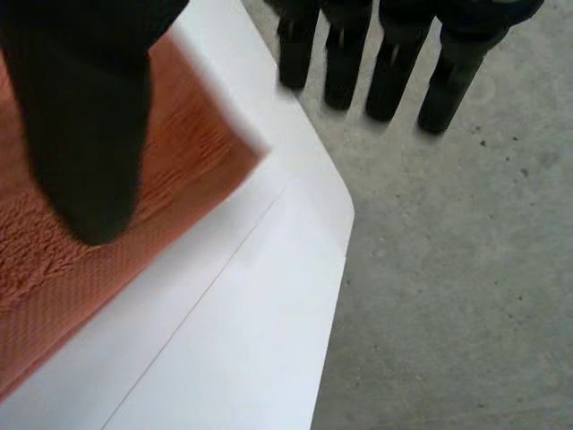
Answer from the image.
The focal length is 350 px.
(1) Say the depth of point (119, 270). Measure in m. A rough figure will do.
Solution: ~0.17 meters.
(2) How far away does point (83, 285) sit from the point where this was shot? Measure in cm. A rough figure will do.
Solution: ~15 centimeters.
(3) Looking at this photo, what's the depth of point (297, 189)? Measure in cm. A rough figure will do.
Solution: ~40 centimeters.
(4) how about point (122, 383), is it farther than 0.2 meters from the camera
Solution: Nope.
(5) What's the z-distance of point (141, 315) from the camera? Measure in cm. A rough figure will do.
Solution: ~17 centimeters.
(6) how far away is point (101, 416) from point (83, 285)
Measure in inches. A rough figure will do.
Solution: ~2 inches.
